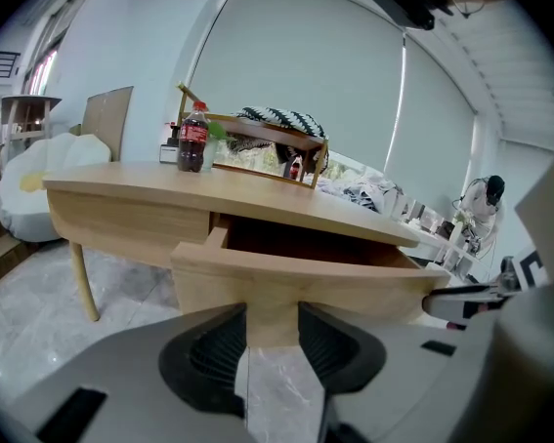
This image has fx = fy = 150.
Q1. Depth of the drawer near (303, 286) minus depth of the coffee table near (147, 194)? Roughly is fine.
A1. About -3 cm.

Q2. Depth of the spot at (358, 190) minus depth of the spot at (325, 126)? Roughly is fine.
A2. About 16 cm.

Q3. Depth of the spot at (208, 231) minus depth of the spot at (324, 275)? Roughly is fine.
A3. About 9 cm.

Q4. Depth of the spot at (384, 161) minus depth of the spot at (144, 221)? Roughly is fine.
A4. About 97 cm.

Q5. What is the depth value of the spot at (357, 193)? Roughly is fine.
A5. About 117 cm.

